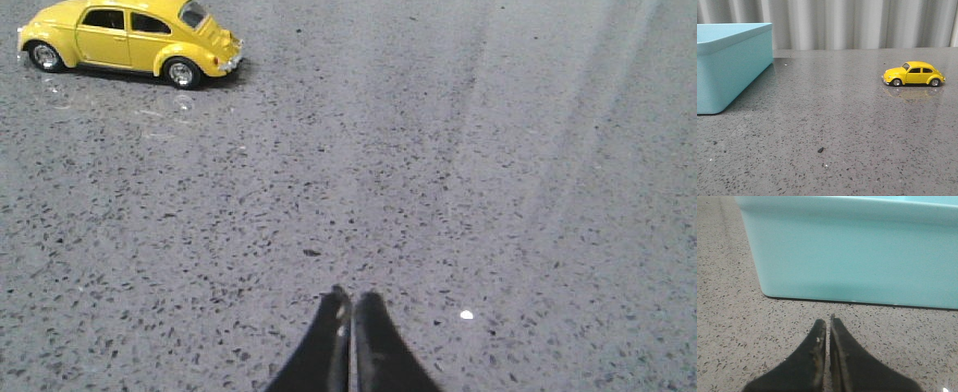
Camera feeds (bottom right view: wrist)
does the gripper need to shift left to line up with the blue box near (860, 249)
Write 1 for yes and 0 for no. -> 0
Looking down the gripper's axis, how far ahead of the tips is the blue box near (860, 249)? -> About 6.5 centimeters.
